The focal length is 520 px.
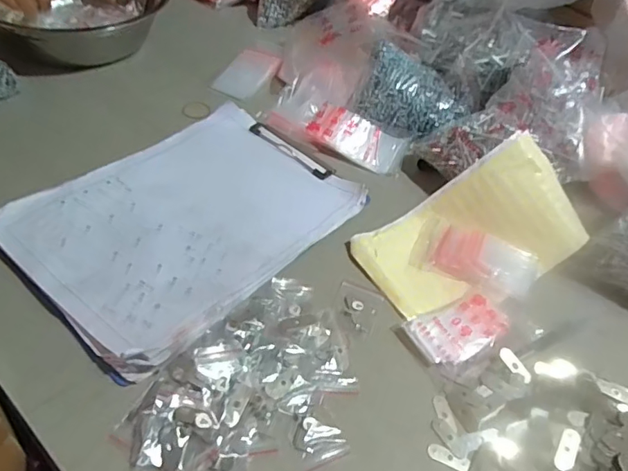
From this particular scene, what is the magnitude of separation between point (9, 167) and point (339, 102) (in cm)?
39.0

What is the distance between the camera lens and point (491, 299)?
48.5 cm

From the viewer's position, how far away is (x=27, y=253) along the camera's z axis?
0.439 m

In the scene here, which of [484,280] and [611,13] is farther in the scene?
[611,13]

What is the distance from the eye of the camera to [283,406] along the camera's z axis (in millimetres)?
390

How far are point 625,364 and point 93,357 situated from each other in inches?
17.45

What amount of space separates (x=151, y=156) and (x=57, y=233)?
132 mm

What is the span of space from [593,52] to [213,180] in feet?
1.509

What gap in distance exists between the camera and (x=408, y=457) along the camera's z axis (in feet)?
1.266

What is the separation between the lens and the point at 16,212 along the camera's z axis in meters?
0.461

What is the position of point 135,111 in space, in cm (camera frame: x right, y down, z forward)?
(-25.8, -17.9, 75.5)

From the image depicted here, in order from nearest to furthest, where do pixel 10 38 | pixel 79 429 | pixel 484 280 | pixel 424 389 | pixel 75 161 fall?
pixel 79 429
pixel 424 389
pixel 484 280
pixel 10 38
pixel 75 161

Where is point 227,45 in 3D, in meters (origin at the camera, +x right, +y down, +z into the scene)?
(-0.142, -0.311, 0.859)

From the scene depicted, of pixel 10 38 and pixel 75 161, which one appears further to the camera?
pixel 75 161

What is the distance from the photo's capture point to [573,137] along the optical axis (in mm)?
571

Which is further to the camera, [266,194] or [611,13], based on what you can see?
[611,13]

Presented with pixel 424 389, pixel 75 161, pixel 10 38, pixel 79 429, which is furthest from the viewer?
pixel 75 161

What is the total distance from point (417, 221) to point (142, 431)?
12.72 inches

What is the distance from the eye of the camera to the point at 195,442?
0.364m

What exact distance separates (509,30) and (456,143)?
172 millimetres

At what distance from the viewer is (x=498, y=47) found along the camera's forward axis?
2.049 ft

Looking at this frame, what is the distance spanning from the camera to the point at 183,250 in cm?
46.7

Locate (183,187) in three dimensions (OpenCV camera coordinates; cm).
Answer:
(-13.1, -4.8, 52.3)
